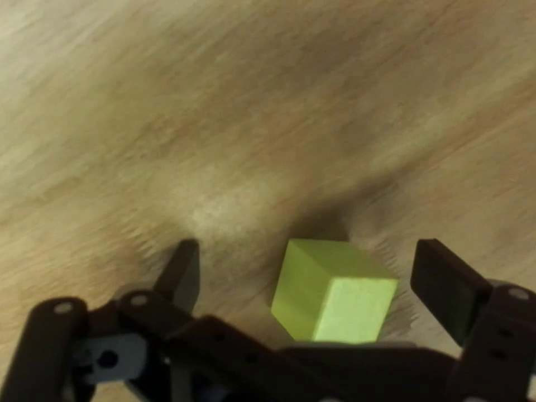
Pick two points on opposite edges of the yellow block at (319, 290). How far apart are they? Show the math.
Real size ≈ 4.2 cm
Opposite edges: (278, 280), (388, 308)
Size in pixels = √((388 − 278)² + (308 − 280)²) = 114 px
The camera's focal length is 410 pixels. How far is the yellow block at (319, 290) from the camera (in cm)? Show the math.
Distance = focal length × real size / size in pixels = 410 × 4.2 / 114 = 15.1 cm
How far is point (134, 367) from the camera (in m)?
0.116
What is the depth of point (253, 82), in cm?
13.6
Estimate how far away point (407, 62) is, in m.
0.146
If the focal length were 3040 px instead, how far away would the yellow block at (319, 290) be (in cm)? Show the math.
Distance = focal length × real size / size in pixels = 3040 × 4.2 / 114 = 112.0 cm
